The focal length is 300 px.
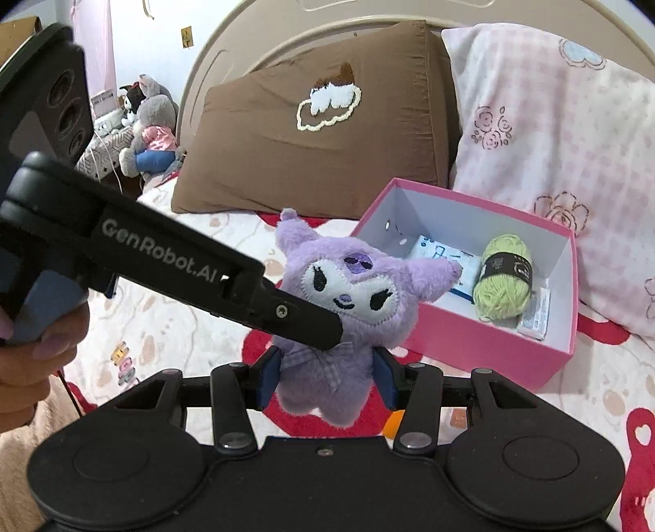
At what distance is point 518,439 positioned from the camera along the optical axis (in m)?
0.055

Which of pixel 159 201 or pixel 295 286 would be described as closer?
pixel 295 286

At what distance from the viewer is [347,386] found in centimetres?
12.9

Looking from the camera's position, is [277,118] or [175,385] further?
[277,118]

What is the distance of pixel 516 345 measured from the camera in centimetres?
26.3

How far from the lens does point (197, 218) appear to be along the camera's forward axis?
2.274 ft

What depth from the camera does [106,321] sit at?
494 mm

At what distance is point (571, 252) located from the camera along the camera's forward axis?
0.321 metres

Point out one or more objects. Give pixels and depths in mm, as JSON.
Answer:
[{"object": "green yarn ball", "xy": [502, 278], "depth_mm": 356}, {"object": "pink patterned pillow", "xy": [553, 164], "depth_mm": 336}, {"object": "small sachet", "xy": [536, 315], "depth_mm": 357}, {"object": "brown pillow", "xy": [319, 164], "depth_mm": 546}, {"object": "pink box", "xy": [450, 344], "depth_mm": 324}]

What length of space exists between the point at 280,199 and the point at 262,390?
1.822 ft

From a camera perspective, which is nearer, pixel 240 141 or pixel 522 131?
pixel 522 131

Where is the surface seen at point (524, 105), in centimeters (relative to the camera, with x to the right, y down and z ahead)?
(29.1, -25.7, 31.7)

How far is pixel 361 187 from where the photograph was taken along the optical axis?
529 mm

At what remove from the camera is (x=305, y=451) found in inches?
2.40

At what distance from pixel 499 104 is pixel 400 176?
0.712 ft

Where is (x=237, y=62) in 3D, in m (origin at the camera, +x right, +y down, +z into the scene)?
(-0.251, -0.631, 0.684)

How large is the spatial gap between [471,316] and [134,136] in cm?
143.6

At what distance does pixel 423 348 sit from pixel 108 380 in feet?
1.631
